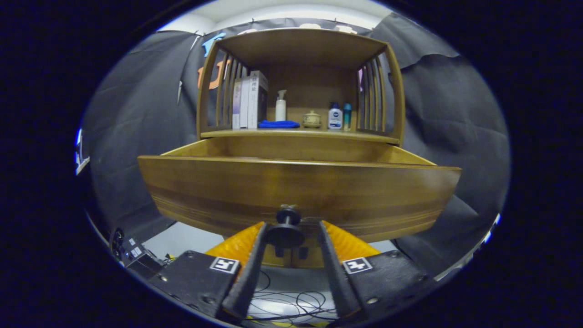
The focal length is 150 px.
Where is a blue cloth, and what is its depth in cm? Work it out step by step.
Pixel: (278, 124)
Endpoints: (259, 124), (299, 124)
Size in pixels = 299 - 259 = 40 px
True size ~ 14.4 cm
Distance = focal length * true size / size in pixels = 150 * 14.4 / 40 = 54.0 cm
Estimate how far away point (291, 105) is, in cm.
60.4
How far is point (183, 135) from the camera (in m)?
0.892
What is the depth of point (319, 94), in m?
0.580
